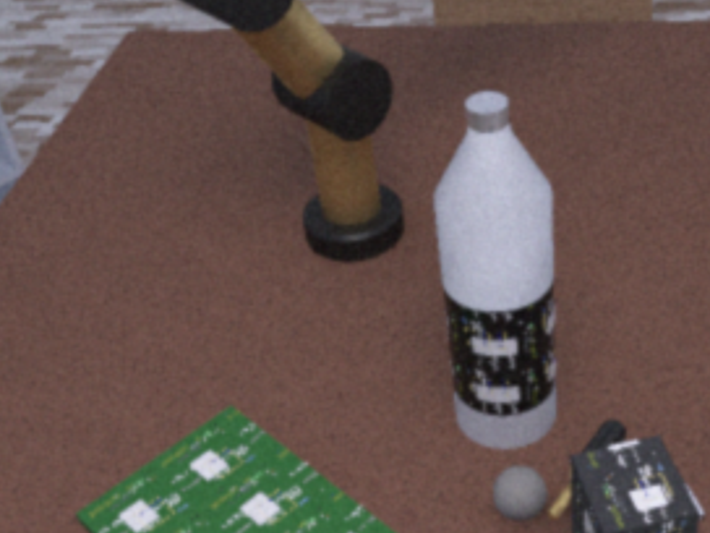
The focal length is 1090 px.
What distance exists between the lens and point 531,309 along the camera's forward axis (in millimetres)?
829

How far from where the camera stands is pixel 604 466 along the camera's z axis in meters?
0.730

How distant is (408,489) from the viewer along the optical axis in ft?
2.945

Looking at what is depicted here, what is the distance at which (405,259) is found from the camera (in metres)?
1.139

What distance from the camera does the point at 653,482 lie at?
0.713m

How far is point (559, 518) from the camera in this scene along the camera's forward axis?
0.853 m

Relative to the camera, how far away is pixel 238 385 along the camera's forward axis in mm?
1024
